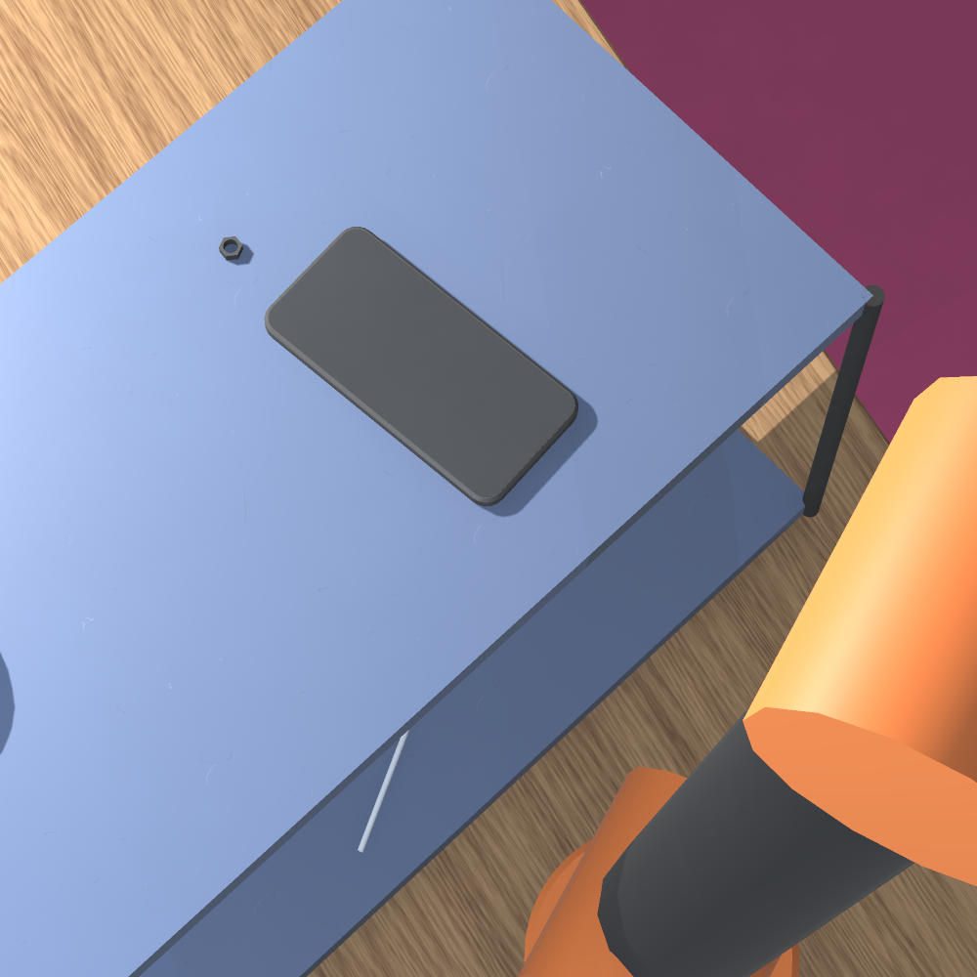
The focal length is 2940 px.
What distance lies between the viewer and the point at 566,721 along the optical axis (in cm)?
158.4

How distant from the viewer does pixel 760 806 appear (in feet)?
3.423

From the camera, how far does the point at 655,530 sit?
162.2 centimetres

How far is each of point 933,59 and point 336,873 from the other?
1.218 m

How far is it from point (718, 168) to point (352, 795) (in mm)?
406

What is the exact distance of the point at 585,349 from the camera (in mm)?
1357

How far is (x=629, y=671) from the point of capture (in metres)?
1.599

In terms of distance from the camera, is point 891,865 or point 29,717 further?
point 29,717

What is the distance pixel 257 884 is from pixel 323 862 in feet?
0.121

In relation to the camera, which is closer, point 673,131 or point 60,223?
point 673,131

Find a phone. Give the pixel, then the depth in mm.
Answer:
[421, 365], 1346 mm

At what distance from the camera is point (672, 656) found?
1.612 m

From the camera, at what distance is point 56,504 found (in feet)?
4.368

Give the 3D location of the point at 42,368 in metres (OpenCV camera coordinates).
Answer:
(-0.205, -0.055, 1.354)

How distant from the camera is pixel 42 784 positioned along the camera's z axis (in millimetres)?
1287

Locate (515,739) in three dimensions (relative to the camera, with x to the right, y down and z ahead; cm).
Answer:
(1.4, 13.5, 158.1)

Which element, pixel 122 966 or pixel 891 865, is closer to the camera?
pixel 891 865

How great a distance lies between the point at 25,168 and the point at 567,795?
48.8cm
